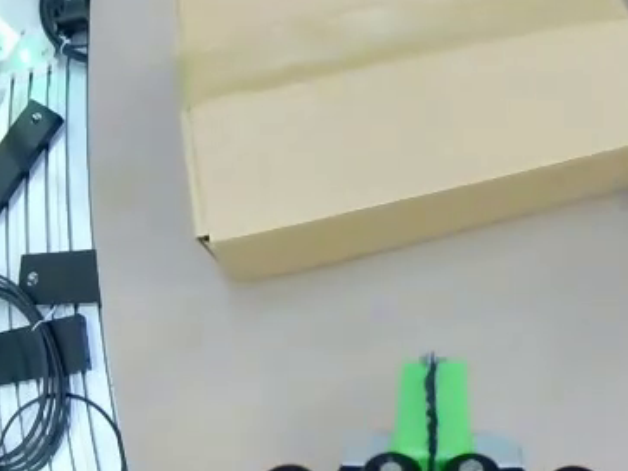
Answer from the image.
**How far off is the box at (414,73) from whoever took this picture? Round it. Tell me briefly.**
Close to 16 in.

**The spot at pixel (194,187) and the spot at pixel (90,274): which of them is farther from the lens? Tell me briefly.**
the spot at pixel (90,274)

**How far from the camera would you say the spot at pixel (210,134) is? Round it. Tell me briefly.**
Depth: 16 in.

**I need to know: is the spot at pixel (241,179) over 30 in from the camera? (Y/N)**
N.

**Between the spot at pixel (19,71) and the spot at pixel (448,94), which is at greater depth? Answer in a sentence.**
The spot at pixel (19,71) sits farther back.

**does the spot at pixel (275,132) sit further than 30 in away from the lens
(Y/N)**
N.

